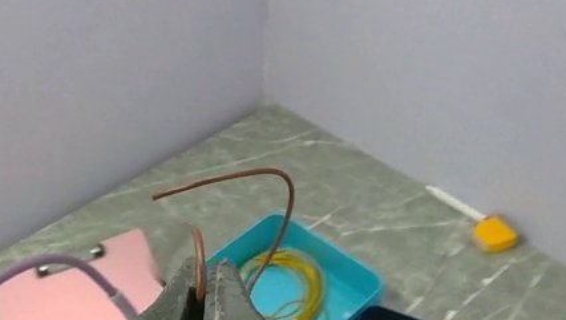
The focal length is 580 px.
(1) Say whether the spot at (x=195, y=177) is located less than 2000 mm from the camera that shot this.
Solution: Yep.
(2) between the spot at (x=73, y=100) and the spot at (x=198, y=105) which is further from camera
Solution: The spot at (x=198, y=105) is deeper.
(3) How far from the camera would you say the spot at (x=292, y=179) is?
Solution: 902 mm from the camera.
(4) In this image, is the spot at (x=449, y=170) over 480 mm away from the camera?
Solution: Yep.
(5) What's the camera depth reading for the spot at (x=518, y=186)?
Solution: Approximately 761 mm.
